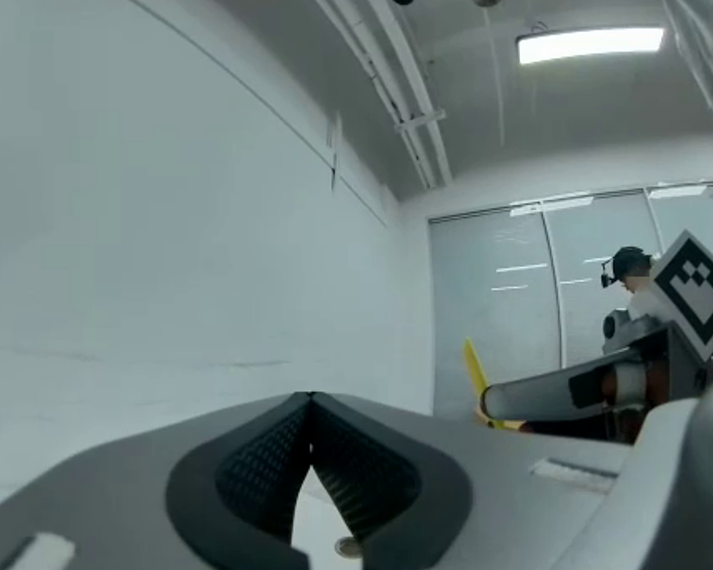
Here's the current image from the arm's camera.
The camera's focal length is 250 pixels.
distance from camera to the spot at pixel column 295, row 125?
A) 180.2 cm
B) 491.4 cm
C) 109.2 cm
D) 297.6 cm
Answer:
C
Measure how far the spot at pixel column 304, row 135 and the spot at pixel column 189, row 190 are from each other.
A) 78.2 cm
B) 38.6 cm
Answer:
A
Estimate the camera's range to the spot at pixel column 302, row 335.
A) 103.1 cm
B) 57.4 cm
C) 185.0 cm
D) 332.0 cm
Answer:
A
Compute the depth of the spot at pixel column 443, row 120 in camera coordinates.
A) 259.6 cm
B) 131.4 cm
C) 513.1 cm
Answer:
A
I'm wondering how far the spot at pixel column 413, row 245 is from the spot at pixel column 295, row 125.
A) 168.0 cm
B) 108.8 cm
C) 70.5 cm
Answer:
A
Which has the larger distance to the camera, the spot at pixel column 413, row 245 or the spot at pixel column 189, row 190?
A) the spot at pixel column 413, row 245
B) the spot at pixel column 189, row 190
Answer:
A
